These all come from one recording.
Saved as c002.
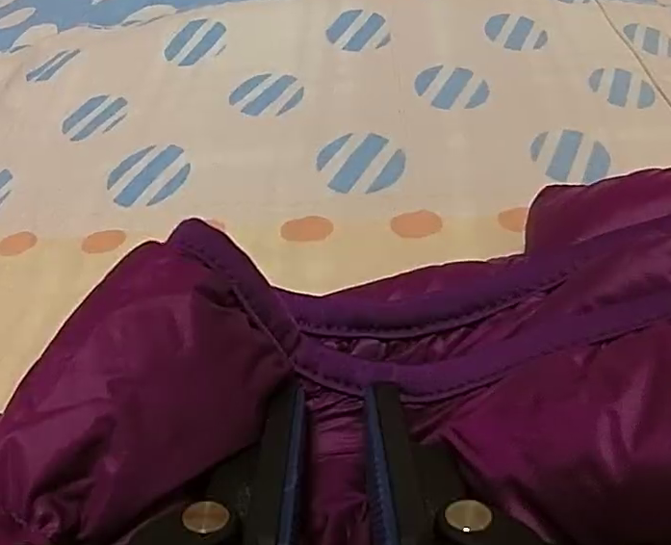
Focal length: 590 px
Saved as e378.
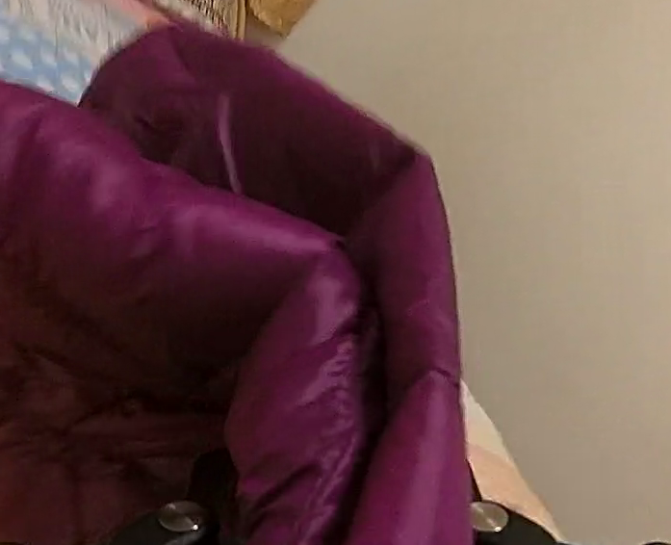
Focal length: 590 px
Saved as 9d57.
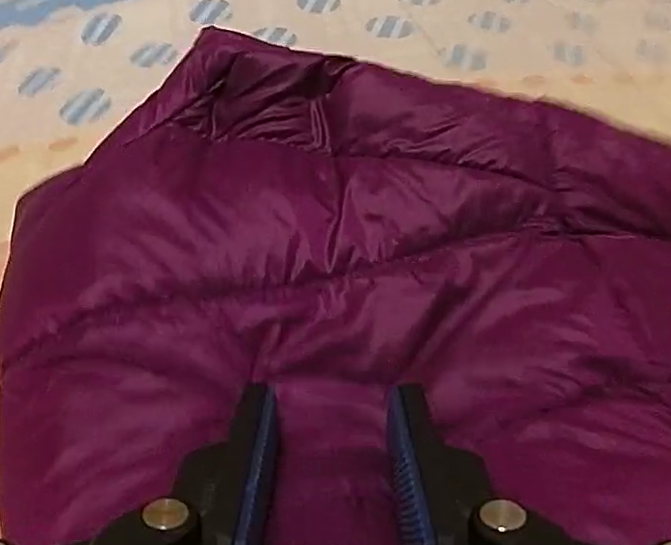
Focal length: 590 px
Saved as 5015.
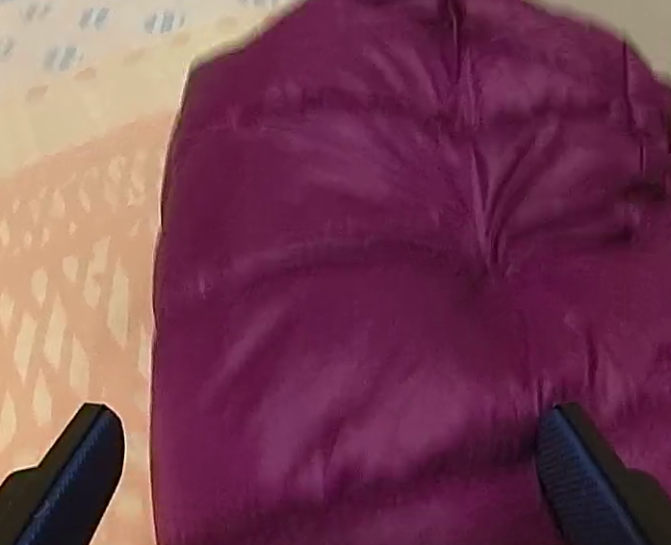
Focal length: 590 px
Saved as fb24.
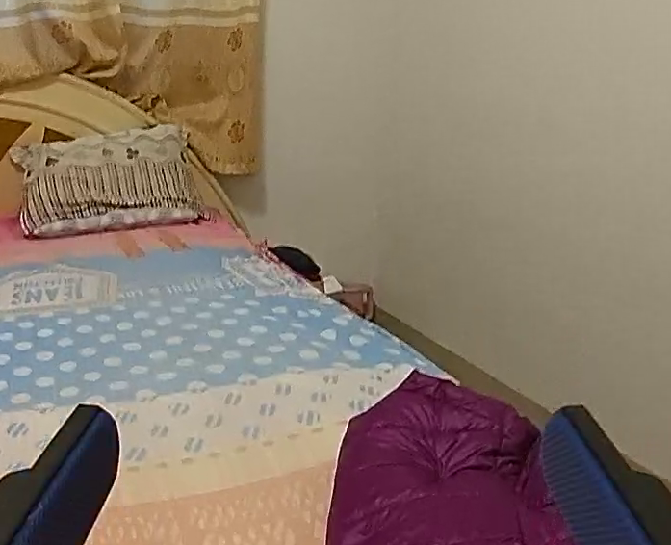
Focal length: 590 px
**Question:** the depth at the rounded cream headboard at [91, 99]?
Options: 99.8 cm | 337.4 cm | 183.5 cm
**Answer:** 183.5 cm

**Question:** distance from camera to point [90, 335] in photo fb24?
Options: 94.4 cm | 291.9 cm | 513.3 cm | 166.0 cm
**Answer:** 94.4 cm

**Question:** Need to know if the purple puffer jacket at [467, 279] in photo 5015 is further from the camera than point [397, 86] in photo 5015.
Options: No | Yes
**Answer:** No

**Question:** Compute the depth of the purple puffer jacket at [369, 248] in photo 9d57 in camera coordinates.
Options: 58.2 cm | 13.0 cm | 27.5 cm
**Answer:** 13.0 cm

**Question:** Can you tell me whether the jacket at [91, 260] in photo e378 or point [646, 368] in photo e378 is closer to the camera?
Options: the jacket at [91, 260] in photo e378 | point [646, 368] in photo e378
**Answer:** the jacket at [91, 260] in photo e378

